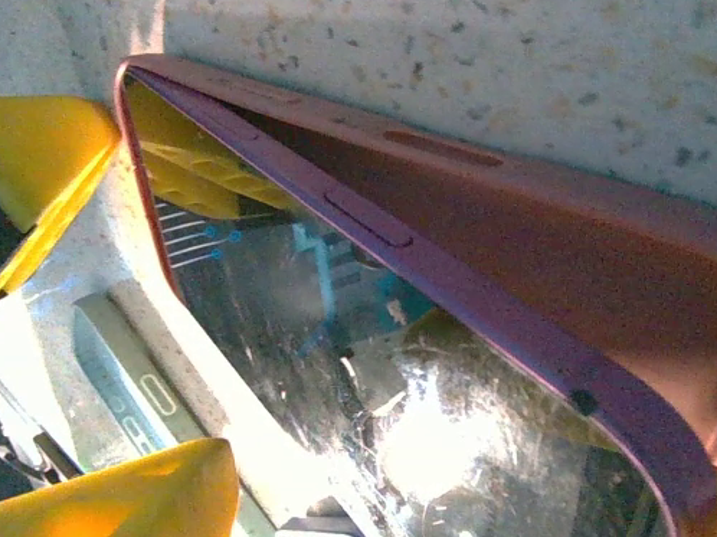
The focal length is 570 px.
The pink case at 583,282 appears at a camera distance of 83 mm.
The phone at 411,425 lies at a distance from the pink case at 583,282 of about 34 mm.
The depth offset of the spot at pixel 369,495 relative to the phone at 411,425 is 21 mm.
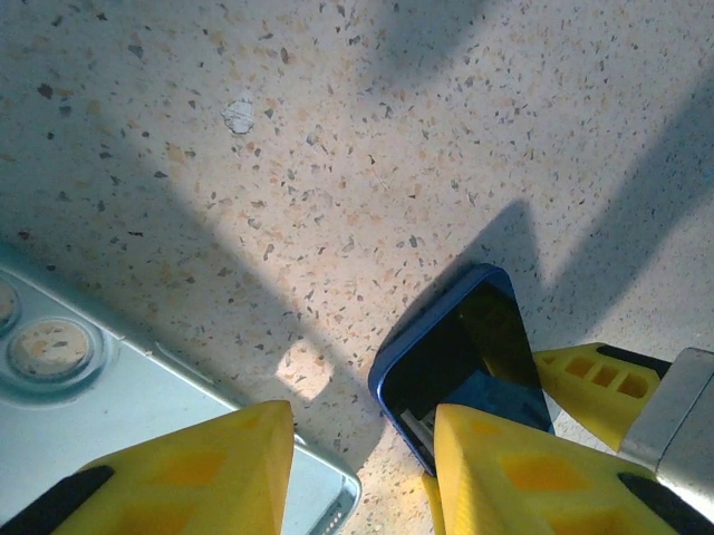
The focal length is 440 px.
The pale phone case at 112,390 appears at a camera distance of 108 mm.
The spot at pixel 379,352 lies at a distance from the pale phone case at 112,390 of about 87 mm.
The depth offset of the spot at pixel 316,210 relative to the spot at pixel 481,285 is -40 mm.
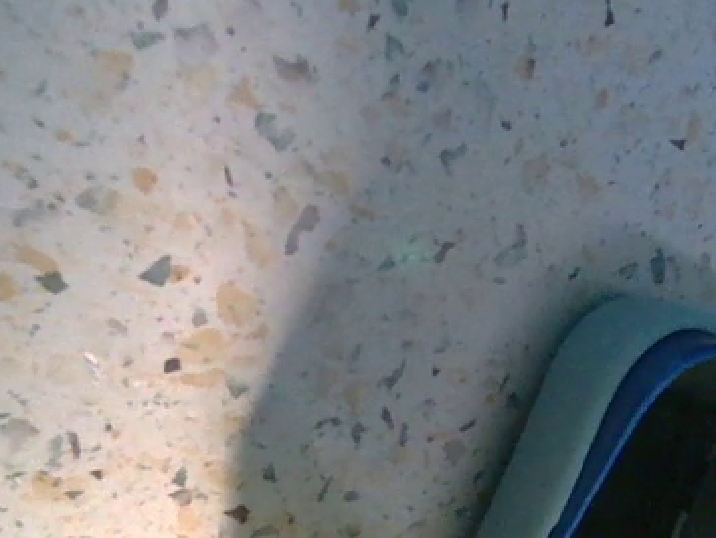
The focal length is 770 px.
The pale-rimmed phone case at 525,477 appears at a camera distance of 89 mm.
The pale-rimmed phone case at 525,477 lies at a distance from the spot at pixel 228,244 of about 46 mm.
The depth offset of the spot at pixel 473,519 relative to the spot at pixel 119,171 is 33 mm.
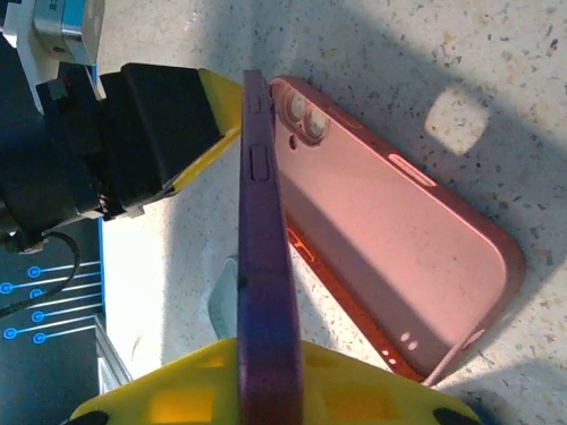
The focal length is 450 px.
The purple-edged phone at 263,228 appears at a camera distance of 79 mm.
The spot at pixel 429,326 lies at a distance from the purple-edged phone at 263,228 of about 123 mm.
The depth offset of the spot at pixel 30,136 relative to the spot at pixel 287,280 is 130 mm.
